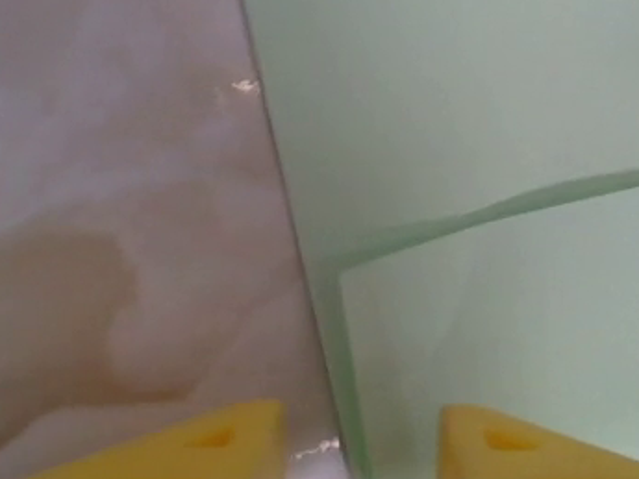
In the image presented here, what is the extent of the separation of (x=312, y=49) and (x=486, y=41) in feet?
0.084

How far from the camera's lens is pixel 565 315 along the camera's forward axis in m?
0.114

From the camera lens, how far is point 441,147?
0.102m

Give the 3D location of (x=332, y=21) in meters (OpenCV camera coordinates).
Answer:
(0.002, -0.029, 0.094)

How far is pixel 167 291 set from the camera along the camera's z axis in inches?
3.79

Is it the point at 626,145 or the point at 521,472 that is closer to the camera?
the point at 521,472

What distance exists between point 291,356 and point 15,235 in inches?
1.54

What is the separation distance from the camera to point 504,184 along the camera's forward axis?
106 mm

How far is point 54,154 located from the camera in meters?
0.089

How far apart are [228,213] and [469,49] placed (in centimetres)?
4.0

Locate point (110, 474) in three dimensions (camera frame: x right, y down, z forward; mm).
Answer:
(-20, 23, 75)

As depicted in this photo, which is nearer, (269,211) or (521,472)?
(521,472)

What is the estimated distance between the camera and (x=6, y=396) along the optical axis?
94 mm

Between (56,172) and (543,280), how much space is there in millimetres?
71

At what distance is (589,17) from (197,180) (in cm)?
6.2

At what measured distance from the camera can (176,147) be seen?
92mm

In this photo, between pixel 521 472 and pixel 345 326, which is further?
pixel 345 326

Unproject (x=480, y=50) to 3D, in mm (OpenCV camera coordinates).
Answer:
(23, -27, 100)

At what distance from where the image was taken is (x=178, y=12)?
0.290 ft

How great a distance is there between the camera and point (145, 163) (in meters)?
0.092
